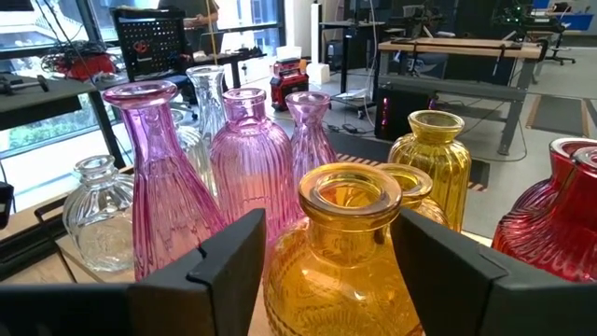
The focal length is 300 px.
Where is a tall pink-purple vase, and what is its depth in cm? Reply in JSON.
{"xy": [252, 149], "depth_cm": 21.2}
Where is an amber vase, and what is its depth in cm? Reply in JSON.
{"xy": [427, 149], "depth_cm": 19.7}
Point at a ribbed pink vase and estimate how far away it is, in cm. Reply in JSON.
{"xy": [313, 154], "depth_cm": 25.5}
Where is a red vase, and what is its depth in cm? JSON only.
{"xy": [546, 234], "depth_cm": 12.2}
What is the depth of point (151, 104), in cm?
15.1
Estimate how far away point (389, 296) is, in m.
0.097
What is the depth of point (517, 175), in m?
2.285
